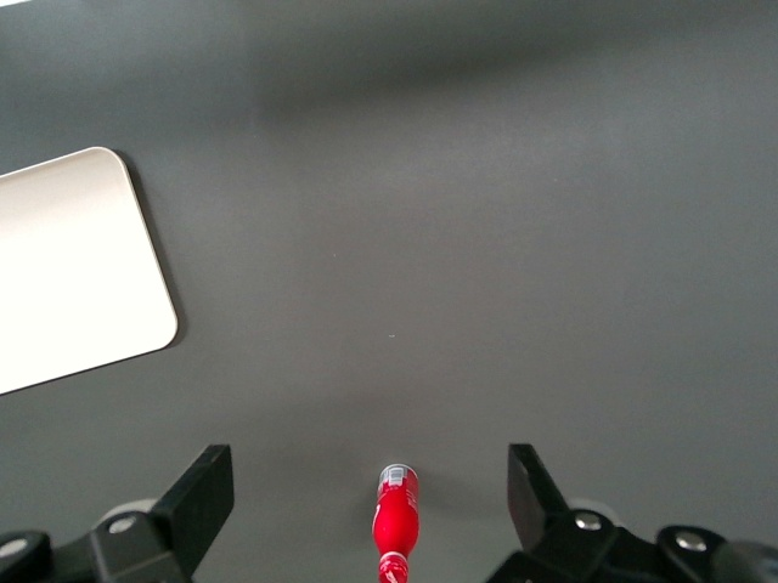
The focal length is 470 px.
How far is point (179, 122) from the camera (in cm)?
58.8
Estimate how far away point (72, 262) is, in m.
0.608
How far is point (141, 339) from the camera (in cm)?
61.7
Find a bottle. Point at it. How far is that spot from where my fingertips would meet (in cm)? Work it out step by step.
Where the fingertips would meet: pixel (365, 453), depth ≈ 15.5 cm
Bottle: pixel (395, 524), depth ≈ 50.6 cm
Forward = object depth − fingertip depth = 50.6 − 15.5 = 35.1 cm
Right of the fingertips ≈ 1.1 cm
Down from the fingertips ≈ 19.9 cm
Distance = √(forward² + right² + down²) = √(35.1² + 1.1² + 19.9²) = 40.4 cm
